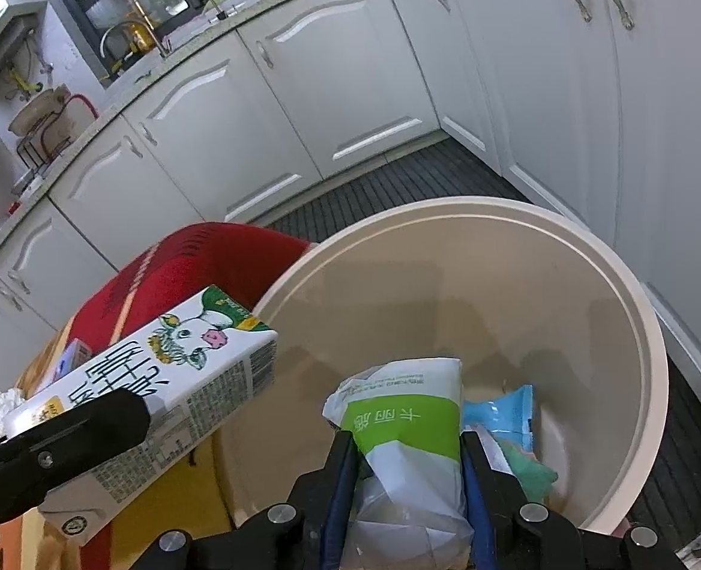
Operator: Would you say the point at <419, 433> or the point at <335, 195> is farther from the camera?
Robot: point at <335, 195>
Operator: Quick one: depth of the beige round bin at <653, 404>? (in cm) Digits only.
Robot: 11.2
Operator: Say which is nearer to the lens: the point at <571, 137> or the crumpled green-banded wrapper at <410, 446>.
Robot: crumpled green-banded wrapper at <410, 446>
